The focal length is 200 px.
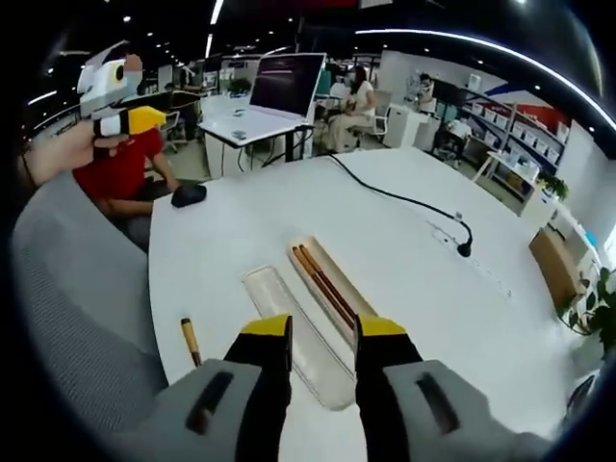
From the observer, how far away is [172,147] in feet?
8.639

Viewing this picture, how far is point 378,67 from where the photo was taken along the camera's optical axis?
372.9 cm

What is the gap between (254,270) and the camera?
1.028ft

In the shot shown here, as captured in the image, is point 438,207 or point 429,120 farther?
point 429,120

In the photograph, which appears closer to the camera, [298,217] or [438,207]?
[298,217]

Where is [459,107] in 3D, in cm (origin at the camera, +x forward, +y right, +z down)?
(315.0, 317.9, -267.5)

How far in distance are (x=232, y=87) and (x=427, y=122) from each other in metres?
4.046

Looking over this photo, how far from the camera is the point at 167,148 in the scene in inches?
102.93

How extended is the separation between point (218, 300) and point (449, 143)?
16.604ft

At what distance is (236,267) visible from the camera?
314 mm

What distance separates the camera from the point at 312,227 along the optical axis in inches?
15.95

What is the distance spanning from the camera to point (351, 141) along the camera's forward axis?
2.517 m

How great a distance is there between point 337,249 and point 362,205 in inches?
6.47

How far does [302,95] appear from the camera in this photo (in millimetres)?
560

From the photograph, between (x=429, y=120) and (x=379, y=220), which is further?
(x=429, y=120)

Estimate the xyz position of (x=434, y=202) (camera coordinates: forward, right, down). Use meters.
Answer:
(0.545, 0.354, -0.073)

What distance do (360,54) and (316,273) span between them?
17.907ft

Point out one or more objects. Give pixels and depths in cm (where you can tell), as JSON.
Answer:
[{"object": "brown-handled utensil", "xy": [191, 339], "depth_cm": 20.3}, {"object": "red shirt", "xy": [120, 164]}, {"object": "black cable", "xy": [404, 197]}, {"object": "white table", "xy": [404, 250], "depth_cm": 38.0}, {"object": "computer mouse", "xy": [189, 194], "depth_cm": 41.6}, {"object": "wooden cutlery case", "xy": [348, 289], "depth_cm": 29.0}]
